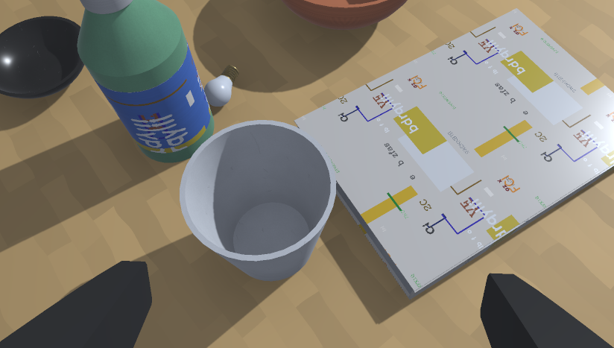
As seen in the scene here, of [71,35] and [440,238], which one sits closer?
[440,238]

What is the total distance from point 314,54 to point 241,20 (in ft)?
0.255

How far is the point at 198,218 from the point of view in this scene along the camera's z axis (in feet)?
0.859

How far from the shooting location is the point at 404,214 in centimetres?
31.3

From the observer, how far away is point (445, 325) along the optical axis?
11.77 inches

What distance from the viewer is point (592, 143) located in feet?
1.099

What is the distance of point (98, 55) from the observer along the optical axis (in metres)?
0.265

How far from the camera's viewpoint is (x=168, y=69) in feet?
0.922

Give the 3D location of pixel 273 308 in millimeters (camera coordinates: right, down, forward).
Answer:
(-22, 88, 306)

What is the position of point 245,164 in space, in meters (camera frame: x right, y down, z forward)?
(-0.039, -0.006, 0.297)

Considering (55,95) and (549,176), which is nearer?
(549,176)

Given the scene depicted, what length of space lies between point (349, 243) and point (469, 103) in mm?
140

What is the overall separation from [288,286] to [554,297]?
0.173 meters

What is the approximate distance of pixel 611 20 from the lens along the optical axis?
416mm

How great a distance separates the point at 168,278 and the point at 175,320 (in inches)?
1.13

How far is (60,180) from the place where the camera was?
0.354m

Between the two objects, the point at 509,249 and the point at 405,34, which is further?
the point at 405,34
